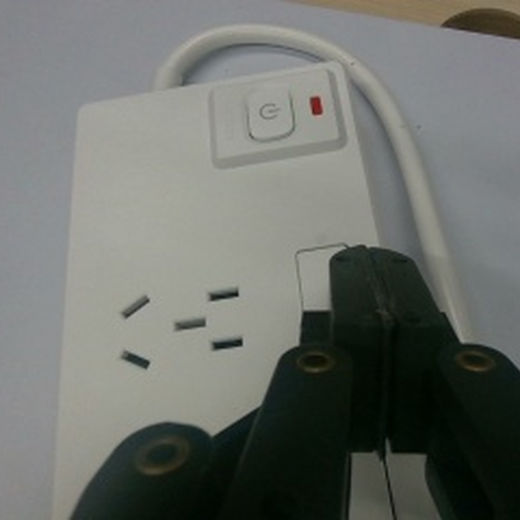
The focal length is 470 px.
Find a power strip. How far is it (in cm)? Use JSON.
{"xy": [219, 191], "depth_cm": 13.1}
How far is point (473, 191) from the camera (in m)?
0.15
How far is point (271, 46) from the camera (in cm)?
18.2
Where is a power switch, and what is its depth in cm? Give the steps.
Position in the image: (271, 118)
Opposite edges: (248, 114), (291, 114)
Span in the image = 291 - 248 = 43 px
True span ≈ 1.3 cm
Depth = focal length * true span / span in the image = 470 * 1.3 / 43 = 14.2 cm
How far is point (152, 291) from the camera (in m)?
0.12
